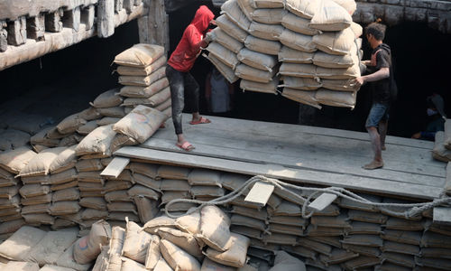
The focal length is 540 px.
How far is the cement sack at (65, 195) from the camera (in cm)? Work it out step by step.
Opposite edges: (52, 195), (79, 193)
Physical span ≈ 37.7 cm
Apparent span = sqrt((79 - 52)^2 + (195 - 193)^2) = 27 px
Depth = focal length * physical span / apparent span = 540 * 37.7 / 27 = 754.0 cm
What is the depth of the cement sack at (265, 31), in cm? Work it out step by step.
Opposite edges: (248, 29), (281, 33)
Physical span ≈ 38.0 cm
Apparent span = sqrt((281 - 248)^2 + (33 - 29)^2) = 33 px
Depth = focal length * physical span / apparent span = 540 * 38.0 / 33 = 621.8 cm
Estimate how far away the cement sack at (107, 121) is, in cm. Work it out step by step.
Opposite edges: (97, 121), (120, 119)
Physical span ≈ 34.2 cm
Apparent span = sqrt((120 - 97)^2 + (121 - 119)^2) = 23 px
Depth = focal length * physical span / apparent span = 540 * 34.2 / 23 = 803.0 cm
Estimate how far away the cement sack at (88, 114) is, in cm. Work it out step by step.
Opposite edges: (80, 117), (97, 109)
Physical span ≈ 28.5 cm
Apparent span = sqrt((97 - 80)^2 + (117 - 109)^2) = 19 px
Depth = focal length * physical span / apparent span = 540 * 28.5 / 19 = 810.0 cm
